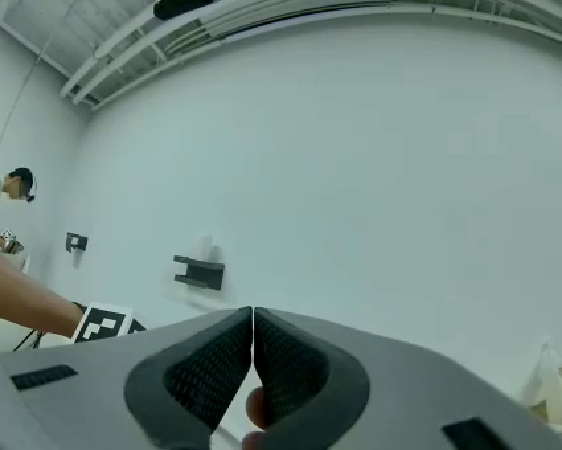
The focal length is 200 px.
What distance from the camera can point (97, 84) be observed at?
1142 mm

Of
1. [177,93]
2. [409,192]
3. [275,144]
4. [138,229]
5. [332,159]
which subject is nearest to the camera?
[409,192]

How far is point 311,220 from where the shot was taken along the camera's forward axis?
637 millimetres

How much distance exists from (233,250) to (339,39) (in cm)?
119.6

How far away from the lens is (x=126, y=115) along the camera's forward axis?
1198 mm

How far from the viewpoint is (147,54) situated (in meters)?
1.20

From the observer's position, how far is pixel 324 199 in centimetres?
64.4

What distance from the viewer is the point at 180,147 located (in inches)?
35.05

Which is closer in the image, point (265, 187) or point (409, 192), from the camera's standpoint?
point (409, 192)

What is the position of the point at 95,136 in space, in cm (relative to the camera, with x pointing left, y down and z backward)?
(174.0, -82.2, -131.2)

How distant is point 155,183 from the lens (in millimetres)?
876

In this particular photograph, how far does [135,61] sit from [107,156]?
1063mm

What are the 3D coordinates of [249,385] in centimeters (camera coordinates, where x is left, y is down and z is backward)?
(6.4, 37.9, -39.7)

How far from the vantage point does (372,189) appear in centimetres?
61.0

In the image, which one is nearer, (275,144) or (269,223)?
(269,223)

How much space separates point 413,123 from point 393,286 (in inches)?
22.35

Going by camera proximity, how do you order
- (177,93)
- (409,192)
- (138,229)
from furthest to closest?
(177,93) → (138,229) → (409,192)

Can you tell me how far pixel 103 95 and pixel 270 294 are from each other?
2768 millimetres

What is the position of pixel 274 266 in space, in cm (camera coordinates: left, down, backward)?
(2.0, 13.3, -63.3)

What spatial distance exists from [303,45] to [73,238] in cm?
185.7

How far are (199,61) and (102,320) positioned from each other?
164.0 centimetres

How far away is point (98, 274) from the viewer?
0.85 m

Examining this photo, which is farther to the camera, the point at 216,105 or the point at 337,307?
the point at 216,105
